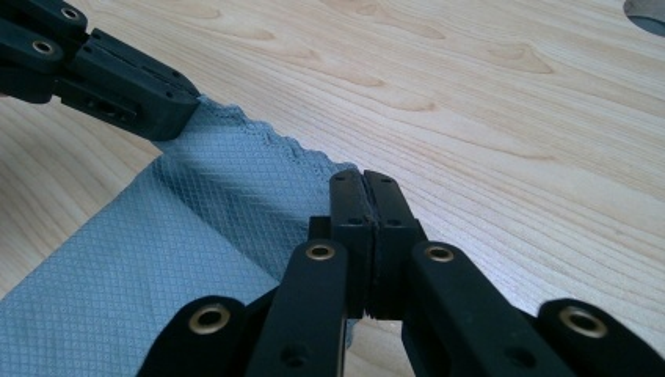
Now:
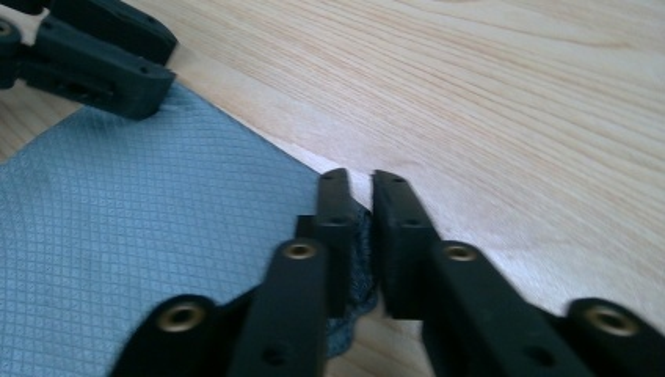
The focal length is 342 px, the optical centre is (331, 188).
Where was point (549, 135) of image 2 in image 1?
[483, 241]
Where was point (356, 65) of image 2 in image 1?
hidden
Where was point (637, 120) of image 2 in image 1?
[555, 228]
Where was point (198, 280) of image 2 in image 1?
hidden
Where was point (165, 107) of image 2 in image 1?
moved
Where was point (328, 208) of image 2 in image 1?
on the gripper
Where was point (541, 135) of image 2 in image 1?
[476, 240]
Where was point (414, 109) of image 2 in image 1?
hidden
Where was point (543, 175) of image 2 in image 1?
hidden
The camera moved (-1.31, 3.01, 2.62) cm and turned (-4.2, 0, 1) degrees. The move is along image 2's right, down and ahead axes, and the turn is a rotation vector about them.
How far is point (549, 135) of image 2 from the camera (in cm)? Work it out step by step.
Match in image 1: (483, 241)
Lens distortion: small
Corrected for the turn = (483, 241) rotated by (4.2, 0, -1) degrees = (482, 213)
Shift in y = 213 − 135 = 78 px
Pixels from centre = 213 − 188 = 25 px
Depth = (focal length × move down − pixels from centre × move ahead) / shift = (342 × 3.01 − 25 × 2.62) / 78 = (1029.42 − 65.5) / 78 = 963.92 / 78 = 12.4 cm
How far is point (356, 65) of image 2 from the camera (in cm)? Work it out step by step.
Match in image 1: hidden, so can't triangulate
Depth ≈ 14.5 cm
